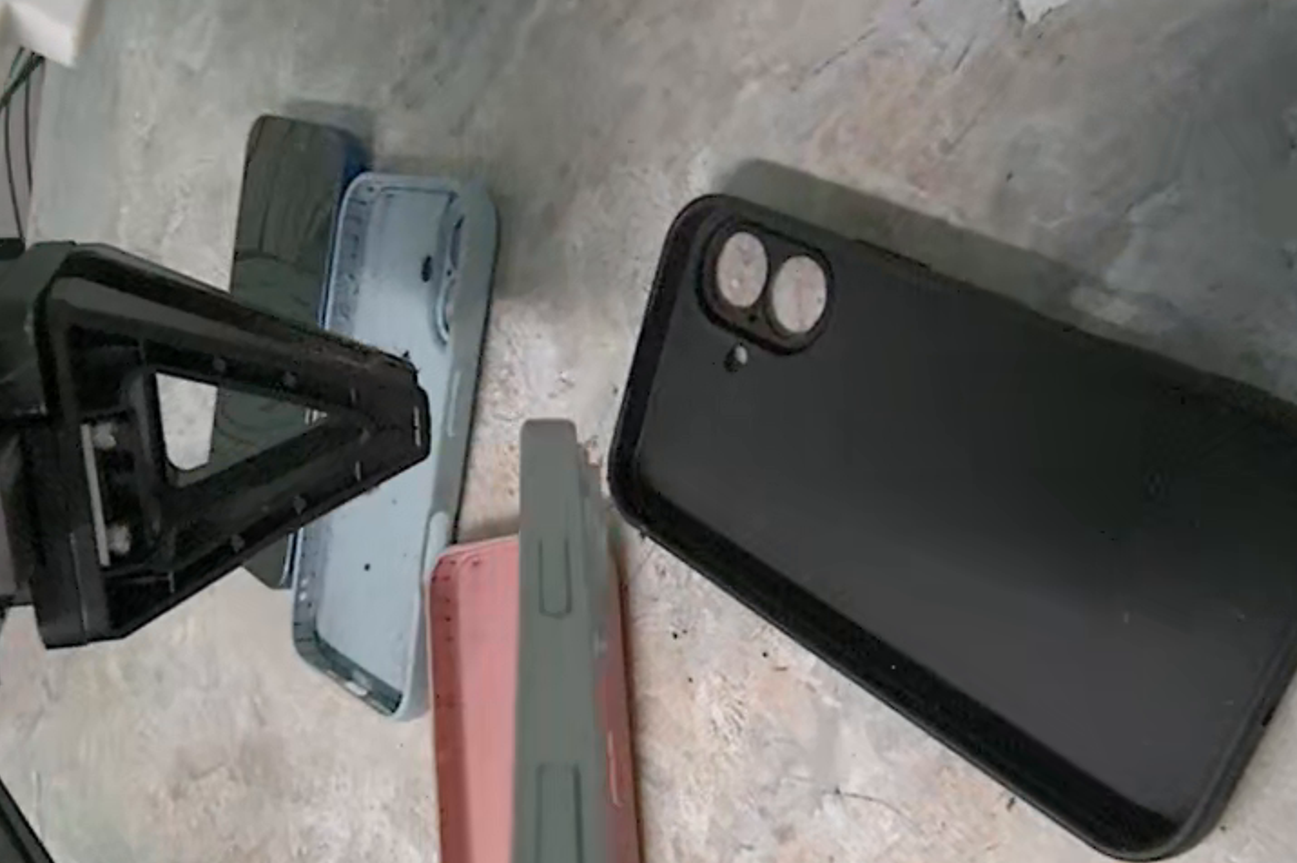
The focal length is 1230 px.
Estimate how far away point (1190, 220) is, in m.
0.204
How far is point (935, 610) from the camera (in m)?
0.238
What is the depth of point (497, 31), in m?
0.344
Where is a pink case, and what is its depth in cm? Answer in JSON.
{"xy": [474, 575], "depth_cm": 34.9}
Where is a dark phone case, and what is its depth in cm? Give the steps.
Pixel: (1042, 530)
Opposite edges: (885, 700), (1044, 316)
Apparent size = √((1044 - 885)² + (700 - 316)²) = 416 px
Physical size ≈ 7.4 cm
Distance = focal length · physical size / apparent size = 1230 · 7.4 / 416 = 21.9 cm
